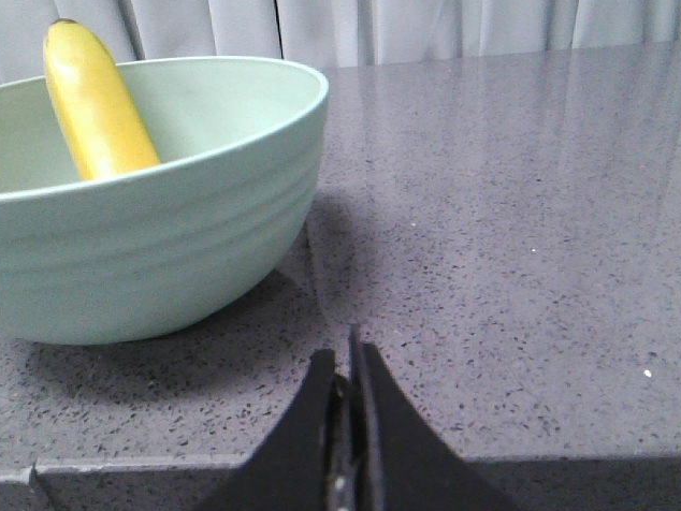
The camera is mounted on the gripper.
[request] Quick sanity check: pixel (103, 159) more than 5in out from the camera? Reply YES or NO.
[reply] YES
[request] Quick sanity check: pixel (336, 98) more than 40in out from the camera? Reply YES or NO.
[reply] NO
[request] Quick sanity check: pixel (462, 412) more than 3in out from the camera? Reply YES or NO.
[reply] YES
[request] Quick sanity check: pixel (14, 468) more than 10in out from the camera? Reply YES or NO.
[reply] NO
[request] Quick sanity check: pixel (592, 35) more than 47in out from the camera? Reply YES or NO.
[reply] NO
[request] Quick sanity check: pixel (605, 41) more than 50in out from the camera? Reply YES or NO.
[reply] NO
